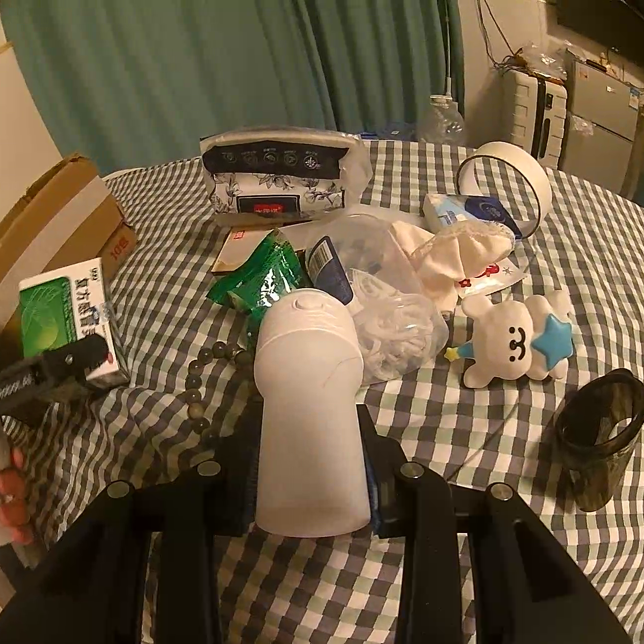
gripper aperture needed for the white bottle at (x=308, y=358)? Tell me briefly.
Approximately 1.2 inches.

